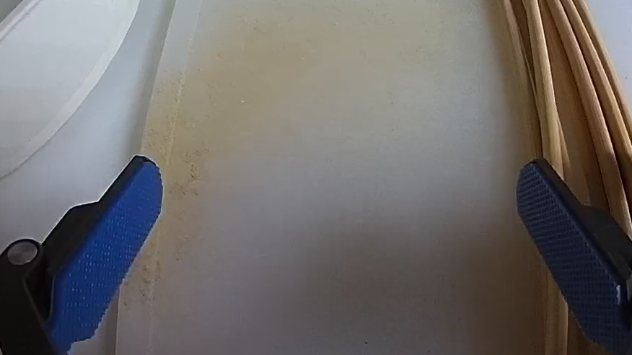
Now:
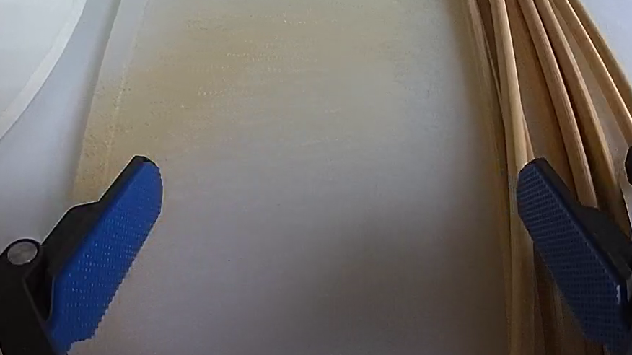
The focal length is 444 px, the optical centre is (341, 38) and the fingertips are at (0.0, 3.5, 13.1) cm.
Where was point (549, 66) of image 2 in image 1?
[579, 70]
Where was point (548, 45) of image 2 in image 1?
[578, 50]
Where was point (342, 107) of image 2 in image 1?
[389, 106]
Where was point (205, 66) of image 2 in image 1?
[261, 65]
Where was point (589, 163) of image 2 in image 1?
[616, 159]
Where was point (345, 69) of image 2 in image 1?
[392, 70]
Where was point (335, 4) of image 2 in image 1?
[381, 9]
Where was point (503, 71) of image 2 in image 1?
[538, 74]
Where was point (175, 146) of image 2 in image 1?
[234, 140]
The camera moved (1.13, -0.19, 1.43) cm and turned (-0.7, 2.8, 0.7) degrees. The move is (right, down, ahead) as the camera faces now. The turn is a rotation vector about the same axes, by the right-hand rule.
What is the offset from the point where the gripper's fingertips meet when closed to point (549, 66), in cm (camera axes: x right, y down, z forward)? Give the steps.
In image 1: (579, 70)
Lens distortion: too large to triangulate
Depth by eye ≈ 16.8 cm
Right of the camera ≈ 8.6 cm
Down from the camera ≈ 1.2 cm
From the fingertips = (right, down, depth) − fingertips = (8.6, 1.2, 16.8) − (0.0, 3.5, 13.1) = (8.6, -2.3, 3.7) cm
Between the fingers? no
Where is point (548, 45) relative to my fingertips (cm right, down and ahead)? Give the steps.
In image 1: (578, 50)
Lens distortion: too large to triangulate
Depth by eye ≈ 17.4 cm
Right of the camera ≈ 8.8 cm
Down from the camera ≈ 0.3 cm
From the fingertips = (right, down, depth) − fingertips = (8.8, 0.3, 17.4) − (0.0, 3.5, 13.1) = (8.8, -3.2, 4.3) cm
Between the fingers? no
